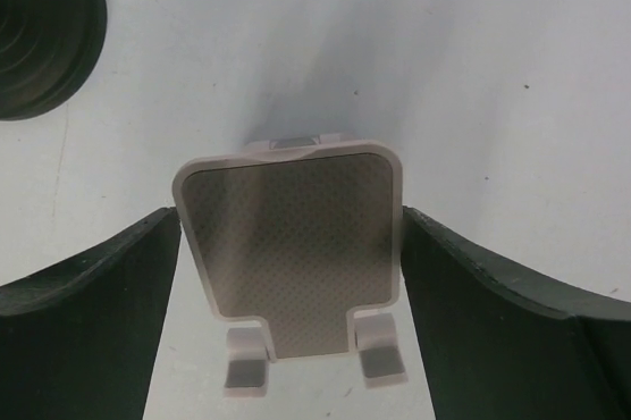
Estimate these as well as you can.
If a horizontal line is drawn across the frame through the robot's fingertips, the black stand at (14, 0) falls above it.
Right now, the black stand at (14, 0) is 0.197 m from the gripper tips.
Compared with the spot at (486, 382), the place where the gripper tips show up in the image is higher.
